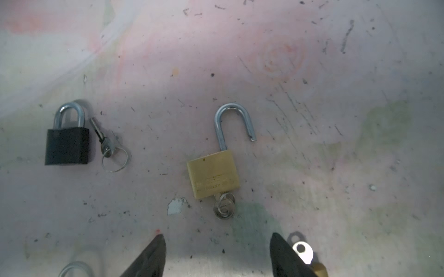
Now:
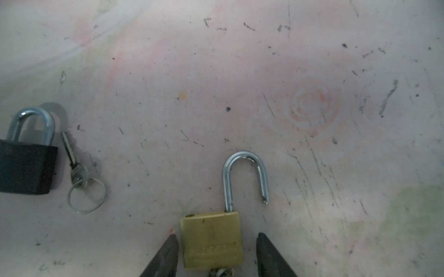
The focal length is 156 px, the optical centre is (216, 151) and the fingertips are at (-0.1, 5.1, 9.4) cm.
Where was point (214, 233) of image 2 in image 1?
[214, 167]
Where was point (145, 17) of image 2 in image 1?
[138, 20]
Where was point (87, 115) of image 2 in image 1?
[106, 103]
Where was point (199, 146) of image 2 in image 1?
[193, 108]
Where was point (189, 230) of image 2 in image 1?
[194, 169]
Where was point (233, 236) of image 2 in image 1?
[229, 167]
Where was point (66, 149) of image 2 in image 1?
[95, 129]
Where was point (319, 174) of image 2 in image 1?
[296, 110]
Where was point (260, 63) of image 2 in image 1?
[233, 33]
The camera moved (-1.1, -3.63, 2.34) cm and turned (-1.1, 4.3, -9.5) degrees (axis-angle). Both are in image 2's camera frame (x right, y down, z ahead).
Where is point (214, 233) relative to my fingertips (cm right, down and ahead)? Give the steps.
In image 1: (214, 167)
Lens distortion: small
Without the rotation = (214, 167) rotated by (1.1, -4.3, 9.5) degrees = (200, 163)
Shift in y = 163 − 233 = -70 px
Pixels from centre = 163 − 151 = 12 px
Depth = (focal length × move down − pixels from centre × move ahead) / shift = (156 × (-3.63) − 12 × 2.34) / (-70) = (-566.28 − 28.08) / (-70) = -594.36 / (-70) = 8.5 cm
Right of the camera ≈ -0.1 cm
Down from the camera ≈ 4.2 cm
From the fingertips = (right, down, depth) − fingertips = (-0.1, 4.2, 8.5) − (-0.1, 5.1, 9.4) = (0.0, -0.9, -0.9) cm
Would closing now pinch that exact spot? maybe
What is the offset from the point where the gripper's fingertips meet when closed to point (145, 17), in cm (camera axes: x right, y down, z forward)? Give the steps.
In image 1: (138, 20)
Lens distortion: small, but non-square pixels can throw off triangulation
Depth by eye ≈ 11.5 cm
Right of the camera ≈ -5.2 cm
Down from the camera ≈ -9.3 cm
From the fingertips = (right, down, depth) − fingertips = (-5.2, -9.3, 11.5) − (-0.1, 5.1, 9.4) = (-5.1, -14.4, 2.1) cm
Would closing now pinch that exact spot? no
